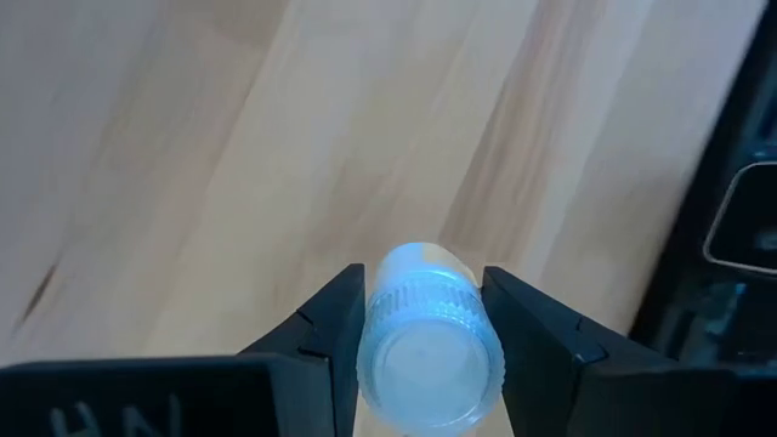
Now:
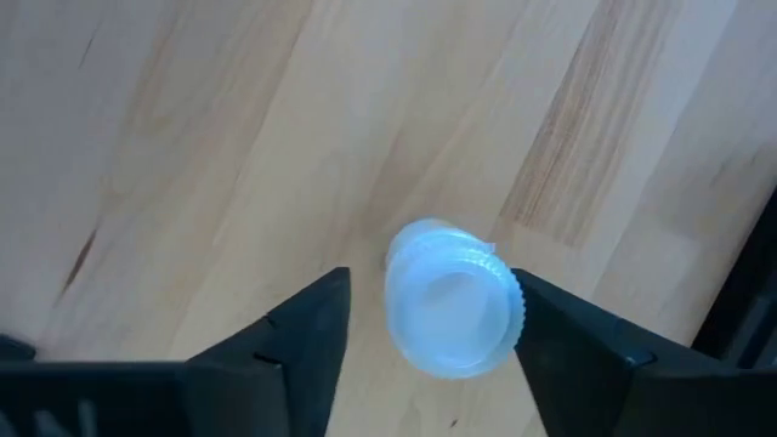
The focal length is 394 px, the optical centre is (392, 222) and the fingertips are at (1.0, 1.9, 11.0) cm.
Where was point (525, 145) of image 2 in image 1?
[460, 174]
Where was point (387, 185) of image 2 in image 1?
[339, 208]
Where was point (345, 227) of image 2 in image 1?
[301, 247]
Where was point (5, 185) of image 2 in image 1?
out of view
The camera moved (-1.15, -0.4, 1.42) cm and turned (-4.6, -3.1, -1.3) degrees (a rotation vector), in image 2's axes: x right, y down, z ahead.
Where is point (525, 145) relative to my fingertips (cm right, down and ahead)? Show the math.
In image 1: (460, 174)
Lens distortion: small
Without the rotation = (460, 174) rotated by (4.6, 3.1, 1.3) degrees = (485, 143)
Shift in x = 485 - 525 = -40 px
Pixels from centre = 485 - 392 = 93 px
Depth = (focal length × move right - pixels from centre × move ahead) / shift = (394 × (-1.15) - 93 × 1.42) / (-40) = (-453.1 - 132.06) / (-40) = -585.16 / (-40) = 14.6 cm
Right of the camera = (x - centre x) × depth / focal length = (525 - 392) × 14.6 / 394 = 4.9 cm
Down from the camera = (y - centre y) × depth / focal length = (145 - 222) × 14.6 / 394 = -2.9 cm
Offset = (right, down, depth) - fingertips = (4.9, -2.9, 14.6) - (1.0, 1.9, 11.0) = (3.9, -4.8, 3.6) cm
Is that point where the fingertips would close? no
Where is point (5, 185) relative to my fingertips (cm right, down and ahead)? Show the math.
In image 1: out of view, so can't triangulate
Depth ≈ 14.2 cm
Right of the camera ≈ -14.1 cm
Down from the camera ≈ -1.4 cm
Offset = (right, down, depth) - fingertips = (-14.1, -1.4, 14.2) - (1.0, 1.9, 11.0) = (-15.1, -3.3, 3.2) cm
Is that point where the fingertips would close? no
